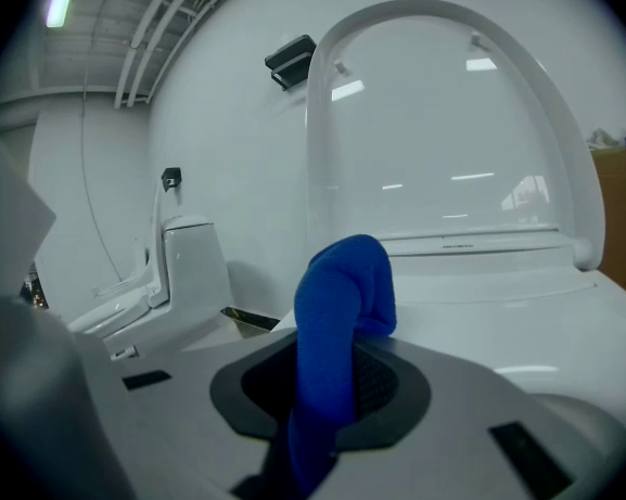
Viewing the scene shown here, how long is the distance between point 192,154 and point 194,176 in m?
0.145

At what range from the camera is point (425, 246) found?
6.50 inches

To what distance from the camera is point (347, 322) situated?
0.266 ft

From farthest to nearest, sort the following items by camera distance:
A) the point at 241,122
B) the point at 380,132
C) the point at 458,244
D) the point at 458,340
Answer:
the point at 241,122
the point at 380,132
the point at 458,244
the point at 458,340

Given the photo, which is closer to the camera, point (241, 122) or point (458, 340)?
point (458, 340)

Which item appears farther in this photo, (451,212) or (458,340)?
(451,212)

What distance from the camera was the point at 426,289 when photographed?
14.2 centimetres

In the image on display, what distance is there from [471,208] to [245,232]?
750mm

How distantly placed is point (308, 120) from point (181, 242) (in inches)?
19.33

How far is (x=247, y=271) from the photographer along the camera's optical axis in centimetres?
78.2

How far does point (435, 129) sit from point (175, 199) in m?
1.636

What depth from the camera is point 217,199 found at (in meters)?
0.765

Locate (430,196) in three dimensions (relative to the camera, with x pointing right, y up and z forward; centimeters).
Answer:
(15.0, 6.9, 17.6)

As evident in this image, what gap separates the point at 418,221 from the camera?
0.188 metres

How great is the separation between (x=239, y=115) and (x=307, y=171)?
665 millimetres

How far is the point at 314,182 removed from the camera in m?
0.219

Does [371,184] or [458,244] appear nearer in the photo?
[458,244]

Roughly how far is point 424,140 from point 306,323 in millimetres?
256

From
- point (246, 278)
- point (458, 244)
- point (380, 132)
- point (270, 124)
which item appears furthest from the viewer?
point (246, 278)

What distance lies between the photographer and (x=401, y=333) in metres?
0.110

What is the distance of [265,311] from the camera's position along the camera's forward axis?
2.661ft

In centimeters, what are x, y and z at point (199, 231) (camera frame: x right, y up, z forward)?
(-37.8, 6.0, 48.5)

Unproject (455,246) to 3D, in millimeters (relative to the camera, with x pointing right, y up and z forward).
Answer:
(158, 3, 145)
